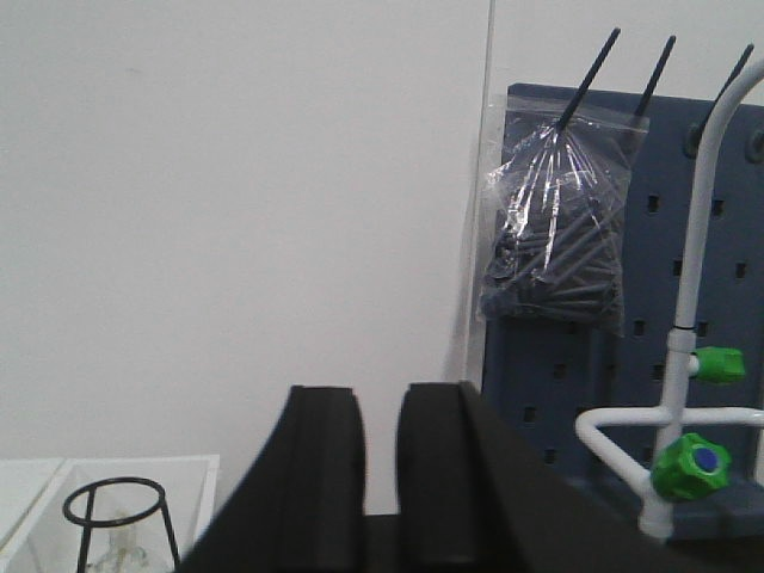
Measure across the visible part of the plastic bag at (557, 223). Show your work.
Actual span ≈ 23.3 cm
Endpoints: (546, 317), (570, 122)
Apparent span = √((570 - 546)² + (317 - 122)²) = 196 px
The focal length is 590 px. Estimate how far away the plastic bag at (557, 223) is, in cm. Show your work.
Distance = focal length × actual span / apparent span = 590 × 23.3 / 196 = 70.1 cm
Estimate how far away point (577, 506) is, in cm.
7.6
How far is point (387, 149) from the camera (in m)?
0.708
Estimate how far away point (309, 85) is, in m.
0.682
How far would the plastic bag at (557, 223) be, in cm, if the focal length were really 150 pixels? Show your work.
Distance = focal length × actual span / apparent span = 150 × 23.3 / 196 = 17.8 cm
